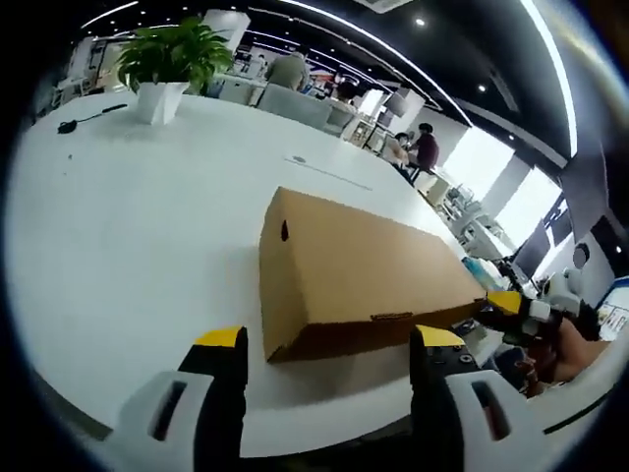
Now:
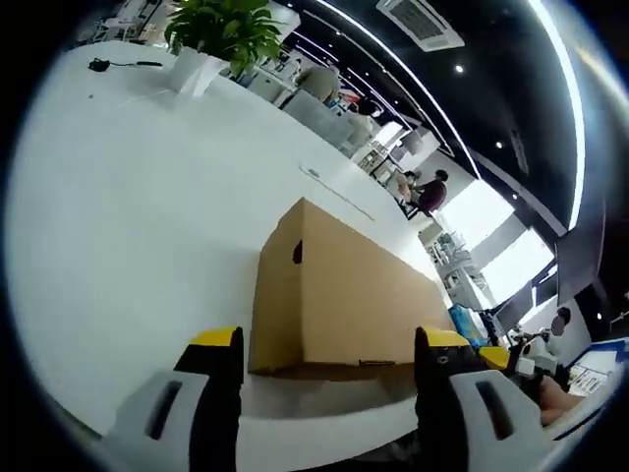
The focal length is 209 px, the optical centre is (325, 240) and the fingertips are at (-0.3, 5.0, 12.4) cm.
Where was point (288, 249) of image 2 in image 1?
[277, 233]
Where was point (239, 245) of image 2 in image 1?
[233, 244]
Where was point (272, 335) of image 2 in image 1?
[279, 315]
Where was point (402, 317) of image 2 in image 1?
[410, 275]
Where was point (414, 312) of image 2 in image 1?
[423, 270]
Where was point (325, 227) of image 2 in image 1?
[310, 208]
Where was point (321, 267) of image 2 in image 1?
[313, 246]
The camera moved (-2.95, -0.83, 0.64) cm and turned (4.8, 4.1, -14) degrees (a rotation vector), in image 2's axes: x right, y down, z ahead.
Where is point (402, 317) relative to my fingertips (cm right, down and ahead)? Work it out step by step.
In image 1: (410, 275)
Lens distortion: too large to triangulate
Estimated depth ≈ 18.3 cm
Right of the camera ≈ 7.5 cm
Down from the camera ≈ 7.4 cm
From the fingertips = (right, down, depth) - fingertips = (7.5, 7.4, 18.3) - (-0.3, 5.0, 12.4) = (7.8, 2.4, 5.9) cm
Would the fingertips close on that exact spot? no
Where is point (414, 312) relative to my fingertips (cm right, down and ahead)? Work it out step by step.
In image 1: (423, 270)
Lens distortion: too large to triangulate
Estimated depth ≈ 20.8 cm
Right of the camera ≈ 9.9 cm
Down from the camera ≈ 8.0 cm
From the fingertips = (right, down, depth) - fingertips = (9.9, 8.0, 20.8) - (-0.3, 5.0, 12.4) = (10.2, 3.0, 8.4) cm
Would the fingertips close on that exact spot? no
